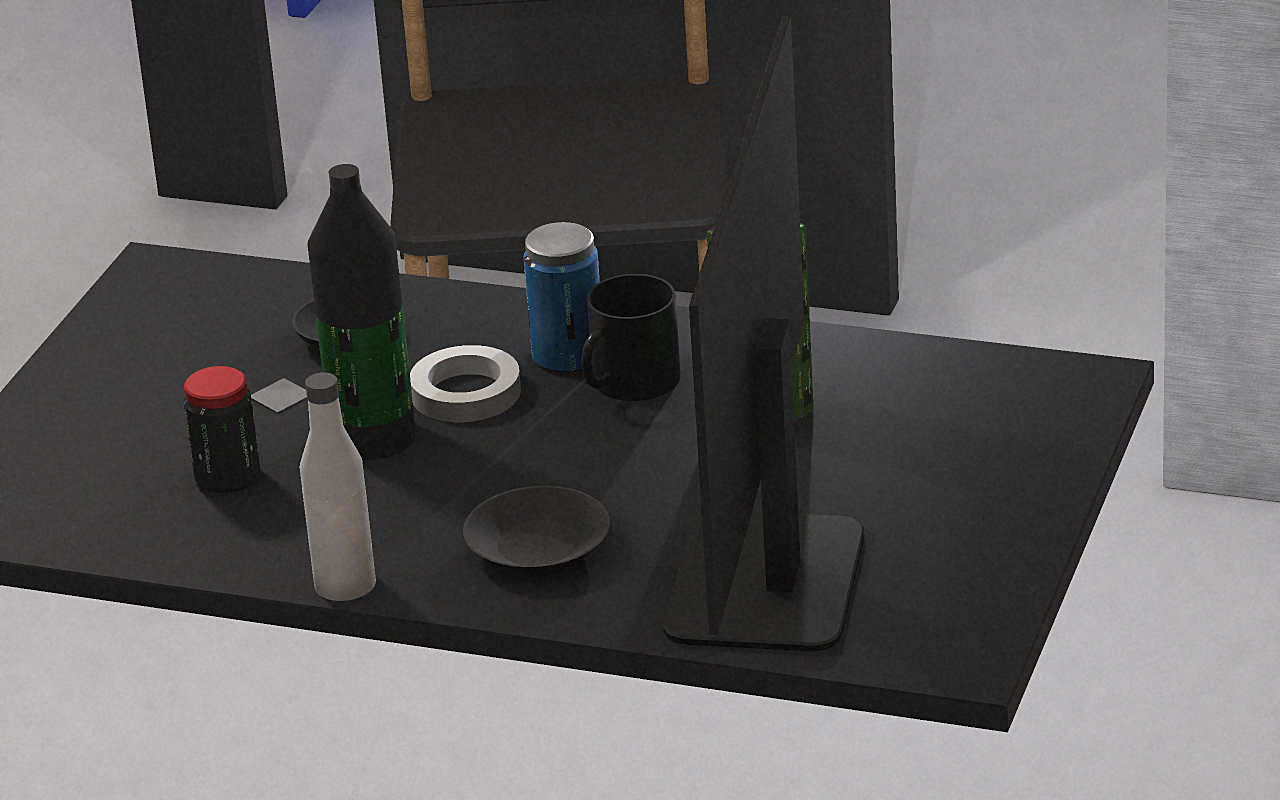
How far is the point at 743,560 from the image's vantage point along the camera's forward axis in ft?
12.703

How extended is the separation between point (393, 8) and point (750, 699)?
1319 mm

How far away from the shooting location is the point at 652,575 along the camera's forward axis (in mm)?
3877

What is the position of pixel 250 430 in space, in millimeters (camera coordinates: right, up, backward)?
(-392, -31, -4028)

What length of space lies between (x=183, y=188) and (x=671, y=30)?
3.135ft

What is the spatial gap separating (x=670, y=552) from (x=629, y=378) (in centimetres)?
29.0

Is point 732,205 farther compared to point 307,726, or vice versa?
point 307,726

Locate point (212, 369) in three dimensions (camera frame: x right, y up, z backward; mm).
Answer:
(-430, 31, -4033)

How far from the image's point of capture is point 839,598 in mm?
3807

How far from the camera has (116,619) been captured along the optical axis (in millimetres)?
5265

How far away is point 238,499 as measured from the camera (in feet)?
13.247

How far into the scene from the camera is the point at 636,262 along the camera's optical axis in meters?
5.902

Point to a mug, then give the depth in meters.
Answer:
(632, 338), 4.114 meters

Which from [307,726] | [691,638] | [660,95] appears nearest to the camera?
[691,638]

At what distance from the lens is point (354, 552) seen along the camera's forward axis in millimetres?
3848

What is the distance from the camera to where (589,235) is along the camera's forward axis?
4163 mm

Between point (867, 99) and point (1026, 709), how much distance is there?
105.2 cm

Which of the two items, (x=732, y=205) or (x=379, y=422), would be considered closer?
(x=732, y=205)
